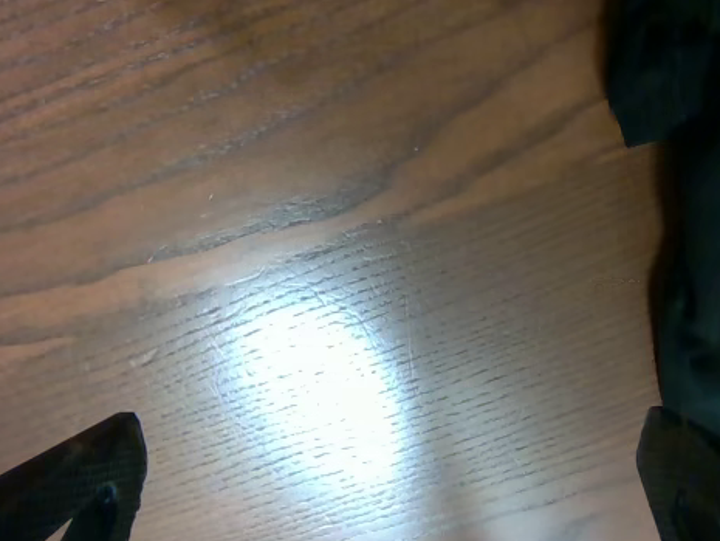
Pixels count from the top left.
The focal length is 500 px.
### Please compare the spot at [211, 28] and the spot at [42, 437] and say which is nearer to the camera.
The spot at [211, 28].

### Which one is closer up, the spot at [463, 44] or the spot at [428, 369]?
The spot at [463, 44].

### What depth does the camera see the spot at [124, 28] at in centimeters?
16.6 cm.

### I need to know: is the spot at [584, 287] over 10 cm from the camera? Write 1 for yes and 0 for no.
1

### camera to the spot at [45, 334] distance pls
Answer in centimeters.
20.5 cm.

